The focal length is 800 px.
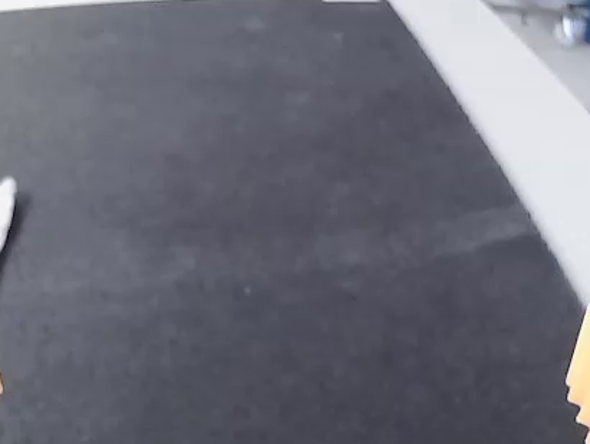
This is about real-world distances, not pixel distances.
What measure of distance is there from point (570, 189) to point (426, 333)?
0.21m

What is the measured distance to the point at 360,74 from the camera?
694 mm

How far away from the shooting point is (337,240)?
475 mm

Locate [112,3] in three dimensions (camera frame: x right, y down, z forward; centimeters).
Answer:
(-20.8, -25.0, 86.2)

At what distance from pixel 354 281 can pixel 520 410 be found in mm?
127

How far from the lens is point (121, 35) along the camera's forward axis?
766 millimetres

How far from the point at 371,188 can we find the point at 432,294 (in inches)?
4.64

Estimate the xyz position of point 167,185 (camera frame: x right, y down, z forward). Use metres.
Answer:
(-0.084, -0.024, 0.522)

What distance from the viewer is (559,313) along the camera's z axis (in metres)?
0.42

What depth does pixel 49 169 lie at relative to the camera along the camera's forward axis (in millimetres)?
537

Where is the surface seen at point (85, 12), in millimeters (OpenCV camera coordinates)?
(-233, -234, 836)

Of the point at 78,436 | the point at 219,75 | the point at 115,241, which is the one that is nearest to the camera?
the point at 78,436

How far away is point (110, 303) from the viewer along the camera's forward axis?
417 mm

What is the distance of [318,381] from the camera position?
1.229 ft

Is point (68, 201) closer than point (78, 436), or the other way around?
point (78, 436)

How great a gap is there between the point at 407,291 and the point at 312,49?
36.8 cm

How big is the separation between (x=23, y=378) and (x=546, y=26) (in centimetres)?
308.3

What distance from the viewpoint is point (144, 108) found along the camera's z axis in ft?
2.04

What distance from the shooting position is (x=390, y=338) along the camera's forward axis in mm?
403

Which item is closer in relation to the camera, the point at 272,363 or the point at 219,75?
the point at 272,363

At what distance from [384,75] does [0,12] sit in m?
0.47

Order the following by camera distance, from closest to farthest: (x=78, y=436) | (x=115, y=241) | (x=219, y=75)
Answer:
(x=78, y=436), (x=115, y=241), (x=219, y=75)

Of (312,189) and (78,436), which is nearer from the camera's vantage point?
(78,436)
